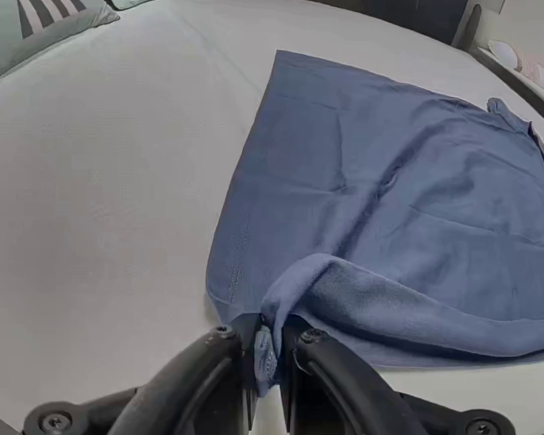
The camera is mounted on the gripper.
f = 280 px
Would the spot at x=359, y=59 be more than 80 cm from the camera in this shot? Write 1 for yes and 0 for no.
0
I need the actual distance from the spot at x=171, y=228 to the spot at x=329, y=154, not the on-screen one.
15.5 cm.
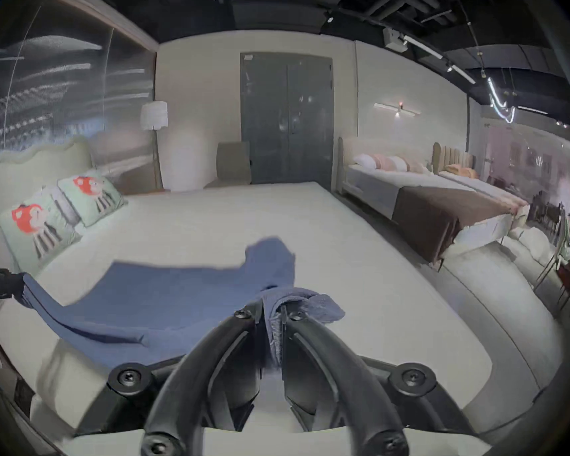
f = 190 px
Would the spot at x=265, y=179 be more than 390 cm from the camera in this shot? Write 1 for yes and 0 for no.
0
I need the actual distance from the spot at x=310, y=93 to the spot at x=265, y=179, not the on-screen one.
155.9 cm.
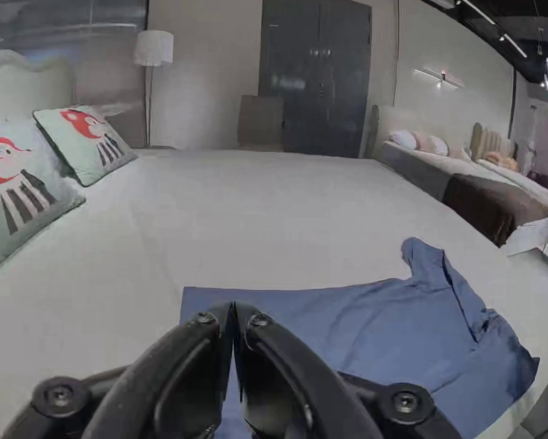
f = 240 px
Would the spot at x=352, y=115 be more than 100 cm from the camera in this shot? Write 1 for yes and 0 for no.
1
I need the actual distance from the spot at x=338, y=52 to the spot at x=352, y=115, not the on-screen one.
84.3 cm.
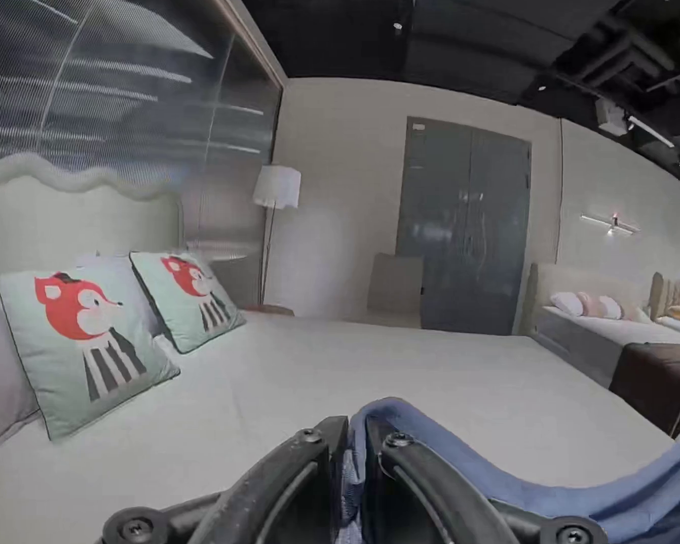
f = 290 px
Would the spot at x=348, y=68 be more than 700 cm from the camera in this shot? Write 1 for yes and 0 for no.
0
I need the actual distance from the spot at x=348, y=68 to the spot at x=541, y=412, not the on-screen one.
352.2 cm.
